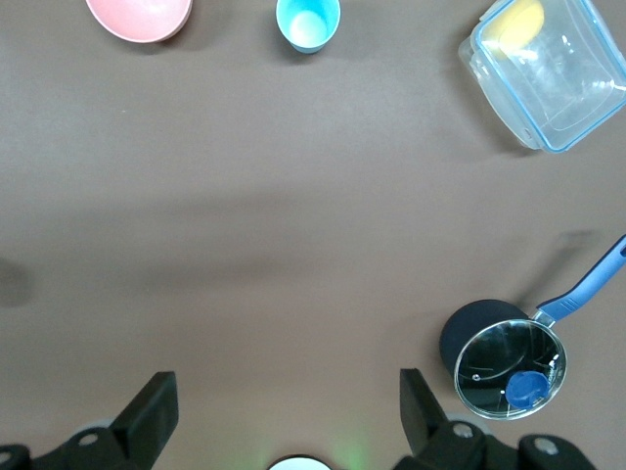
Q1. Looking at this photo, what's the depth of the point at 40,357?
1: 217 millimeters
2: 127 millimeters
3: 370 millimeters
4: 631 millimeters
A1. 4

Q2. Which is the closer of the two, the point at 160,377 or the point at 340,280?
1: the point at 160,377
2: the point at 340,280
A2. 1

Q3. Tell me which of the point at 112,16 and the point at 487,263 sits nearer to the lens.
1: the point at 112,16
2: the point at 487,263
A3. 1

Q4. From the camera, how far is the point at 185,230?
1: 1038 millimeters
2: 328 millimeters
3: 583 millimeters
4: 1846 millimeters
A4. 3

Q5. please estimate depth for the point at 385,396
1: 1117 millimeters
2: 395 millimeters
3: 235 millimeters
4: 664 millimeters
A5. 4

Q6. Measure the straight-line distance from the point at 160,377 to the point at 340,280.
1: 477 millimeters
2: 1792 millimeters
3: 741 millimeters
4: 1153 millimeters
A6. 1

